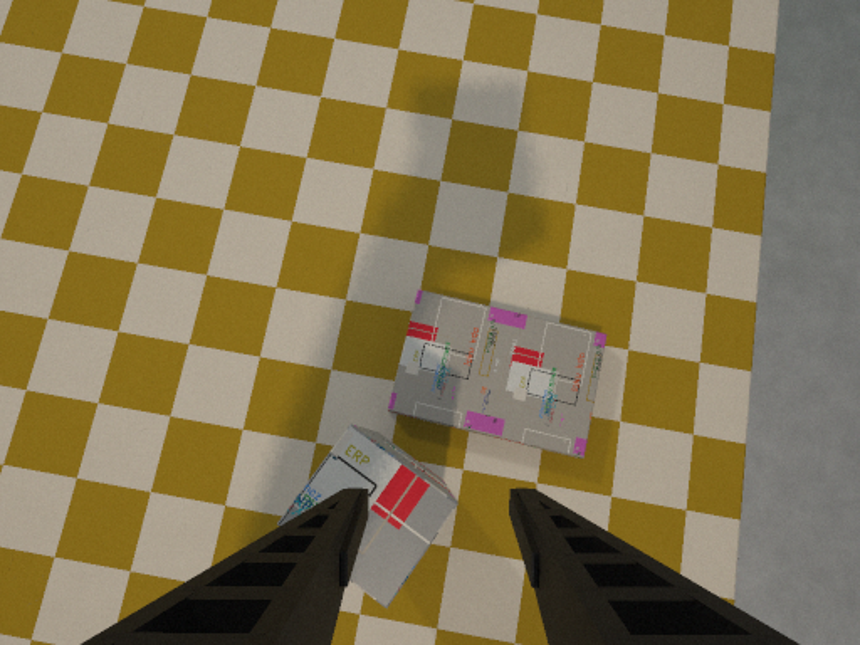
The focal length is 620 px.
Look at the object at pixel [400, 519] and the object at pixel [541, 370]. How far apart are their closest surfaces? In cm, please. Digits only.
1.6

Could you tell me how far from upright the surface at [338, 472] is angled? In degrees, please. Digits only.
90

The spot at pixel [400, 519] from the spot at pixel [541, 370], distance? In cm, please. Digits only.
20.2

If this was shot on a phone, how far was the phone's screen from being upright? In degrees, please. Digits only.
79

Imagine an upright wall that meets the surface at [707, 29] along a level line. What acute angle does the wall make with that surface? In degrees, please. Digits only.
90

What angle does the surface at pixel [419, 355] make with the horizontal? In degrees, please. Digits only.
0

